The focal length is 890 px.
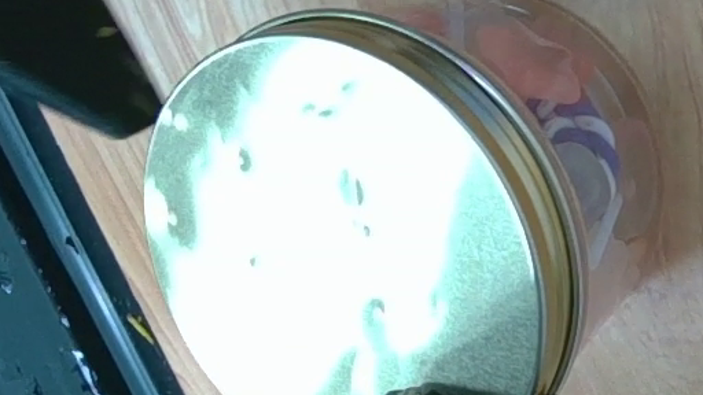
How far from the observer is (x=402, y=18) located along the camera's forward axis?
0.481ft

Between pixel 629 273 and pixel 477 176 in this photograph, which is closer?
pixel 477 176

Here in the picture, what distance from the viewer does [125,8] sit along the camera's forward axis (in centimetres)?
25.6

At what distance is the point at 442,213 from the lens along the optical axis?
0.135 meters

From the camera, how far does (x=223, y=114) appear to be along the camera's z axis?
15.2 cm

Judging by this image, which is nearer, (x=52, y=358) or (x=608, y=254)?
(x=608, y=254)

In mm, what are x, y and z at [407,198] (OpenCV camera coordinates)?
(9, 0, 138)

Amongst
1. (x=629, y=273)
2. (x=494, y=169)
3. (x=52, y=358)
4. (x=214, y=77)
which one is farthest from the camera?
(x=52, y=358)

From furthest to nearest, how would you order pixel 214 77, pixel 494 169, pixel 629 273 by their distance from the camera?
1. pixel 629 273
2. pixel 214 77
3. pixel 494 169

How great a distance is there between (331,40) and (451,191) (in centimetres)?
2.9

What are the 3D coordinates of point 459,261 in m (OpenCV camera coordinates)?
(0.017, 0.010, 0.135)

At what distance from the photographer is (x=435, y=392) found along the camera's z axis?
143 millimetres

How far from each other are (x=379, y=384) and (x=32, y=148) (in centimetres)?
20.8

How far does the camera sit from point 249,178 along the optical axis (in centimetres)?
15.3

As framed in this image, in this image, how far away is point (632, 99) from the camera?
17.3cm

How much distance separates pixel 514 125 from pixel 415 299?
0.031 m

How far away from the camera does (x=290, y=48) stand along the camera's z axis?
0.466 feet

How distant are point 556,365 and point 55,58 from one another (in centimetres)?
10.1

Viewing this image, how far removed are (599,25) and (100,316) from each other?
214mm

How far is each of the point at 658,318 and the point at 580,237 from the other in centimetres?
6.4

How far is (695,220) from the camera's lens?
0.177 m

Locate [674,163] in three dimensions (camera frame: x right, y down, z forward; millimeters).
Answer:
(66, -7, 177)
